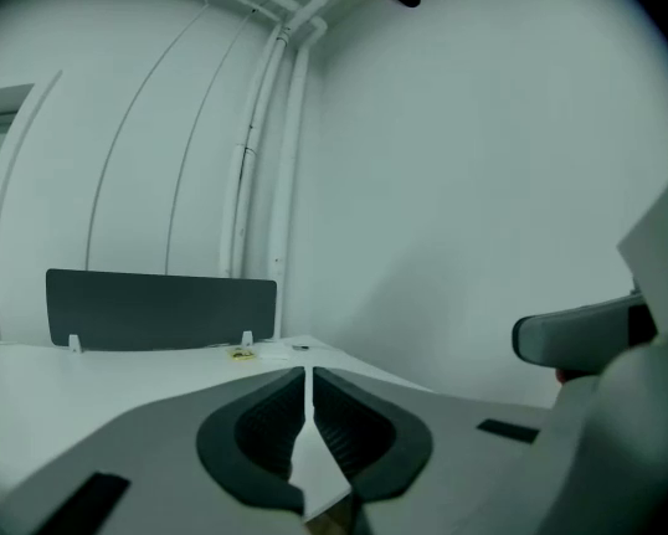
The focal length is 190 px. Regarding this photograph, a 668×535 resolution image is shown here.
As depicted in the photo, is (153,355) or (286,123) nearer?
(153,355)

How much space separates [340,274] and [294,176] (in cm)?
55.8

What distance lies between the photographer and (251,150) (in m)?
0.68

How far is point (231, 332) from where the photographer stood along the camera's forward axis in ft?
1.90

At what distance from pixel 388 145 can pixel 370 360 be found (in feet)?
2.82

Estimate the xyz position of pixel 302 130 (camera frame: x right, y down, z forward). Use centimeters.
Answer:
(-16.1, -78.1, 93.3)

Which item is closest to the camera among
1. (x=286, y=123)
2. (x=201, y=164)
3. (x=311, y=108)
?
(x=201, y=164)

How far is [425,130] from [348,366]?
0.88 meters

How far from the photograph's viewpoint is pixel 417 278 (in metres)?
0.59

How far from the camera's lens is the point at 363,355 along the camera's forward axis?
692 millimetres

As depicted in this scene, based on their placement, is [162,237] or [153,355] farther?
[162,237]

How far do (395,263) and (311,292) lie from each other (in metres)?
0.47

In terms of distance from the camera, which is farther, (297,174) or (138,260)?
(297,174)

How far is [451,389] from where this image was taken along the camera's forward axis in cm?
46.7

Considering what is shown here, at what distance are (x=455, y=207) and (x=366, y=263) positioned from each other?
36.1cm

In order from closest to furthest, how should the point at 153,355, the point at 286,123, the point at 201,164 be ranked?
the point at 153,355 < the point at 201,164 < the point at 286,123

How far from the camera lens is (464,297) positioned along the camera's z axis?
48.9cm

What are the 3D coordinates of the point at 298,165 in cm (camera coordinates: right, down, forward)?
(-17.7, -54.3, 92.1)

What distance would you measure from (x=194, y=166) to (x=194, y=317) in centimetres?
57.6

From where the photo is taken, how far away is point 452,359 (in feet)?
1.59

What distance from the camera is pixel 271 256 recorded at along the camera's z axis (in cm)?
73.5

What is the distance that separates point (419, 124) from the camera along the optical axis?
24.06 inches

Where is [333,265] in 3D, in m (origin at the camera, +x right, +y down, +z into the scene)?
(-0.002, -0.012, 0.851)
